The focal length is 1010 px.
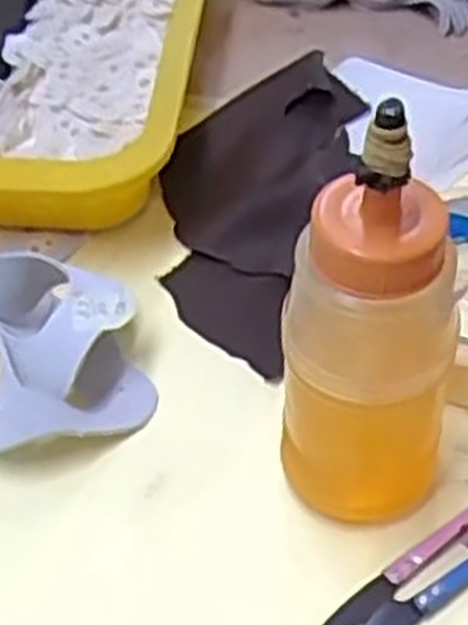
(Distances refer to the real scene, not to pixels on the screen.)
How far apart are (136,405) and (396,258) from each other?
0.14 meters

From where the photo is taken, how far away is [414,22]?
0.53 metres

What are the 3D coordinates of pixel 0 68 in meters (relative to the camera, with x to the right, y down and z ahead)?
(-0.105, -0.108, 0.473)

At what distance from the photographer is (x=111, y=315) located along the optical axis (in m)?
0.36

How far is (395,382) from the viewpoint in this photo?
272mm

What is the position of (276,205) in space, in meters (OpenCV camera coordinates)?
(0.017, -0.042, 0.413)

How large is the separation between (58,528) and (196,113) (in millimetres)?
227

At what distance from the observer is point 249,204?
0.42 meters

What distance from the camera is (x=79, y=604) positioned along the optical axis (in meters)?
0.31

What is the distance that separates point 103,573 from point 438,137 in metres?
0.25

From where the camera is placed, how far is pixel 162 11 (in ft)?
1.66

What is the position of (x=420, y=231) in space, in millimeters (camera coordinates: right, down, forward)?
(46, -20, 253)

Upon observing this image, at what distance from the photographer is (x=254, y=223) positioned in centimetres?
41.0

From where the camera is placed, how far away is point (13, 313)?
0.38 meters

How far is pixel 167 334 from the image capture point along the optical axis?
382mm
